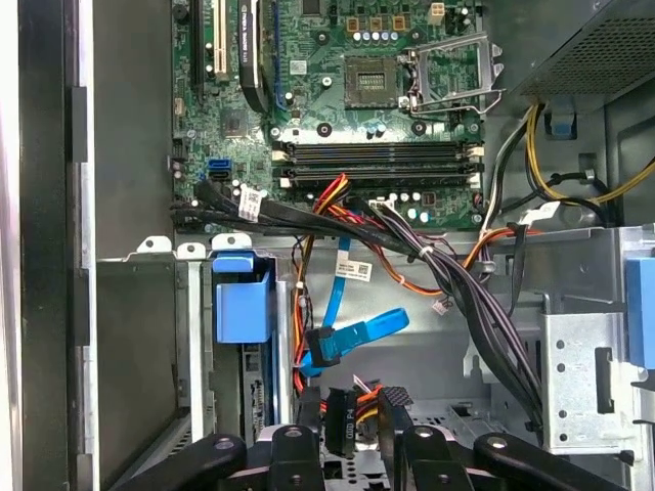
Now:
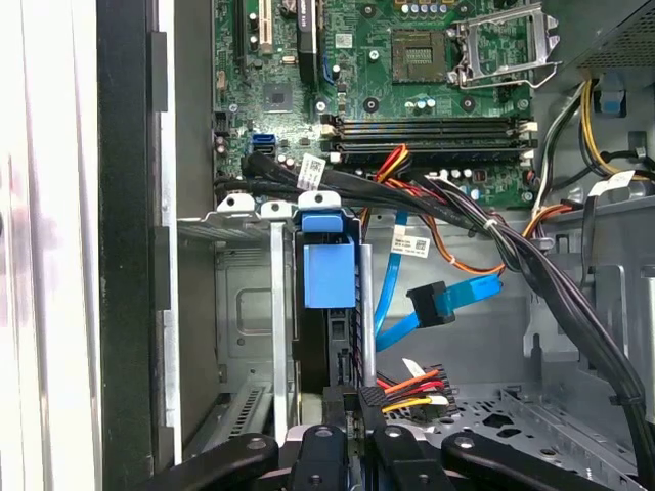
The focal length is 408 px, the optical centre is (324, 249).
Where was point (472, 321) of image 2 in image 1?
[424, 339]
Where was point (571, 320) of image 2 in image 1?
[487, 347]
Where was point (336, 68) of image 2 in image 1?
[288, 95]
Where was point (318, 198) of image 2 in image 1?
[231, 240]
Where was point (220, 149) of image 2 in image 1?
[177, 175]
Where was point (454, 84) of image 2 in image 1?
[406, 109]
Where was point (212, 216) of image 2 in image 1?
[133, 256]
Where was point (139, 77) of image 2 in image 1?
[58, 132]
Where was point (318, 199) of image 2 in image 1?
[231, 241]
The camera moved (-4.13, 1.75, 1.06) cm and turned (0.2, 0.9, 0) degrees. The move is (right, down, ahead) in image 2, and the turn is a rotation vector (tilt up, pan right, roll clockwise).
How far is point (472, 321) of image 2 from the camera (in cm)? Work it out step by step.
Match in image 1: (424, 339)
Lens distortion: small
Without the rotation = (424, 339) rotated by (-0.2, -0.9, 0) degrees = (417, 340)
Shift in x = 417 − 472 = -55 px
Pixels from centre = 417 − 324 = 93 px
Depth = (focal length × move right − pixels from centre × move ahead) / shift = (408 × (-4.13) − 93 × 1.06) / (-55) = (-1685.04 − 98.58) / (-55) = -1783.62 / (-55) = 32.4 cm
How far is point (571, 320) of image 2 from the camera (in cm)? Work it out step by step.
Match in image 1: (487, 347)
Lens distortion: small
Without the rotation = (487, 347) rotated by (-0.2, -0.9, 0) degrees = (480, 348)
Shift in x = 480 − 571 = -91 px
Pixels from centre = 480 − 324 = 156 px
Depth = (focal length × move right − pixels from centre × move ahead) / shift = (408 × (-4.13) − 156 × 1.06) / (-91) = (-1685.04 − 165.36) / (-91) = -1850.4 / (-91) = 20.3 cm
